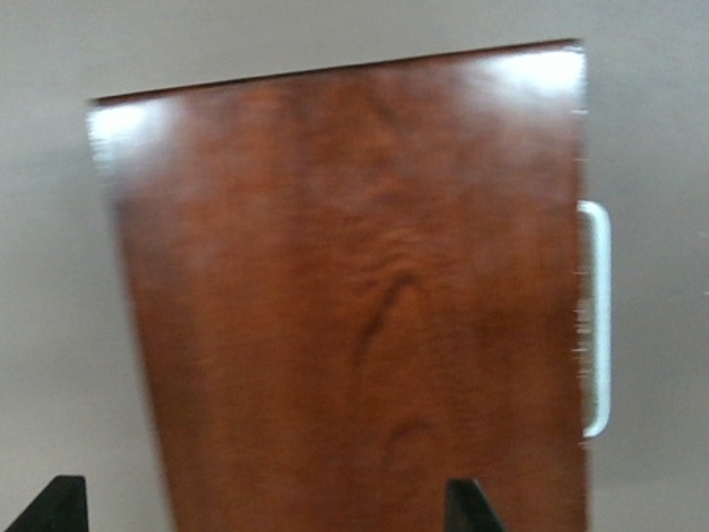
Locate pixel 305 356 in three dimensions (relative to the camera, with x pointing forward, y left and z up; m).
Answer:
(0.349, 0.028, -0.052)

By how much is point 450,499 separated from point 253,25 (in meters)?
0.460

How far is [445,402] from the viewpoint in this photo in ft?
1.183

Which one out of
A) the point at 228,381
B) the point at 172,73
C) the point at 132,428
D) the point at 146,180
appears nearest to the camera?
the point at 146,180

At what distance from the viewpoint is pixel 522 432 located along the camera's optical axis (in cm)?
36.7

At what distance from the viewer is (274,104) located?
32.0 centimetres

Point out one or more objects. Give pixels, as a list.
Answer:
- handle (598,321)

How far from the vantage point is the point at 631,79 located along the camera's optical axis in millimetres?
545

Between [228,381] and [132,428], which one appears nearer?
[228,381]

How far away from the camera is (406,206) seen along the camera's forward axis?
336 mm

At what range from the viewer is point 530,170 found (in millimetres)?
337

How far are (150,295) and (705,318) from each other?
20.20 inches

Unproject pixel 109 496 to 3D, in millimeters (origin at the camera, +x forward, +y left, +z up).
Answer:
(587, 246, -232)

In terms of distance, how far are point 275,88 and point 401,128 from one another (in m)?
0.069

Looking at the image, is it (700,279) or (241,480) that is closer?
(241,480)

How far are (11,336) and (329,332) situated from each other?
0.368 metres

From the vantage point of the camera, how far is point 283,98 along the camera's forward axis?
1.049 ft

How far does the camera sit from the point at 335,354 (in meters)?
0.350
